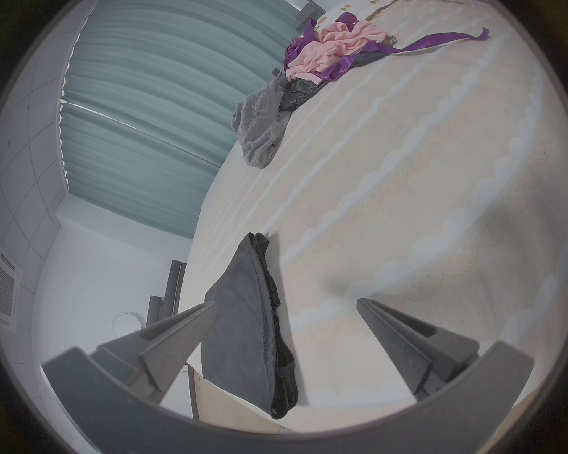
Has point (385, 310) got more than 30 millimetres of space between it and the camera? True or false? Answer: True.
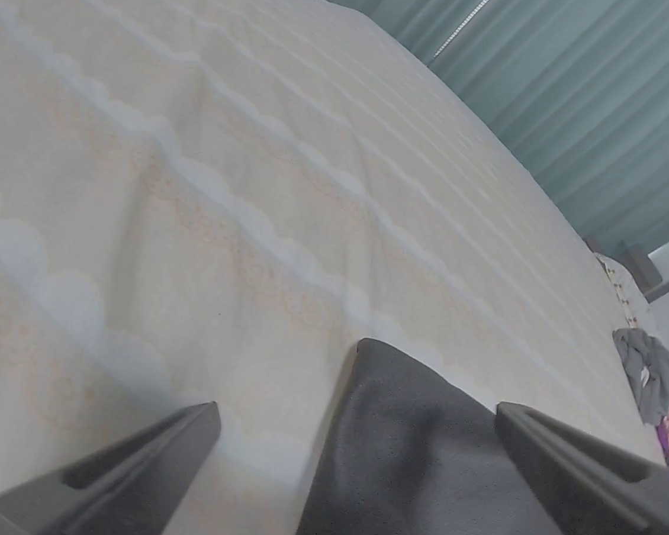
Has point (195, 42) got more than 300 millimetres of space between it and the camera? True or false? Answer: False.
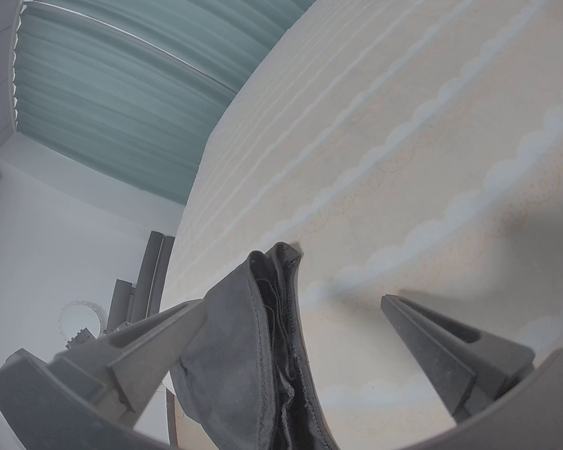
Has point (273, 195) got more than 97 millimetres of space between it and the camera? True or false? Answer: True.
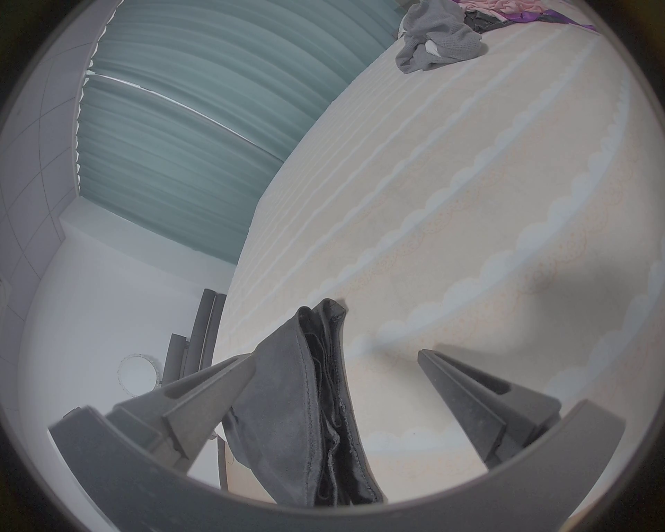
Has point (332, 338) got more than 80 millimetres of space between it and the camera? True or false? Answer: True.
